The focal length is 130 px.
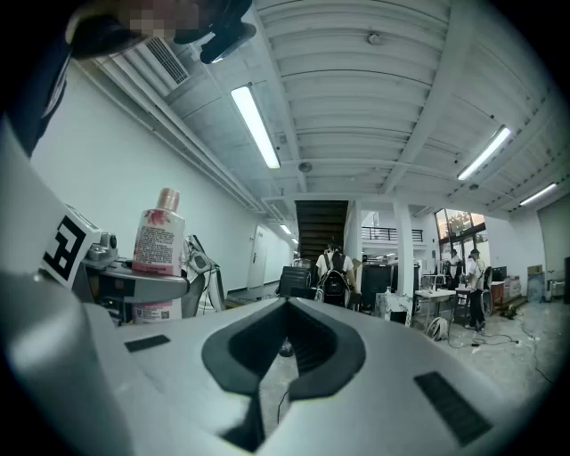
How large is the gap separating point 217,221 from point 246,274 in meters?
1.909

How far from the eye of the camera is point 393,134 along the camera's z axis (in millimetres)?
1363

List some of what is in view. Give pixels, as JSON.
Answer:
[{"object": "bottle", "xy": [158, 233]}]

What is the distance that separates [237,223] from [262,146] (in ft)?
7.901

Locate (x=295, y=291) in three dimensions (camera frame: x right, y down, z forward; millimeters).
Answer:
(124, 906, 1939)

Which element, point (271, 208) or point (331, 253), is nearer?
point (331, 253)

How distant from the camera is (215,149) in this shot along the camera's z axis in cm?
209.9

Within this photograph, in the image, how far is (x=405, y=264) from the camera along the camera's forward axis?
6.668 feet

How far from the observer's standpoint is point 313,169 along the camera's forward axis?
2.442m

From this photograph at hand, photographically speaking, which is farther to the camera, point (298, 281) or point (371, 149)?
point (298, 281)

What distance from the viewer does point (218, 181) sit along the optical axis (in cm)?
256.4

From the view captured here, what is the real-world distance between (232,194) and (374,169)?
306.1cm

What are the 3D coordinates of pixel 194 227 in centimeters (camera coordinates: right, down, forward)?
(-177.2, -8.2, 229.4)

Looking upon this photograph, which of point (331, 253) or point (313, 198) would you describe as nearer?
point (331, 253)

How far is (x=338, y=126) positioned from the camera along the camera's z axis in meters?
1.486

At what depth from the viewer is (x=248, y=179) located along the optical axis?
3.002 metres

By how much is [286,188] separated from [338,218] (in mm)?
1690

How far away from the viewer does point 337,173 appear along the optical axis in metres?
2.439
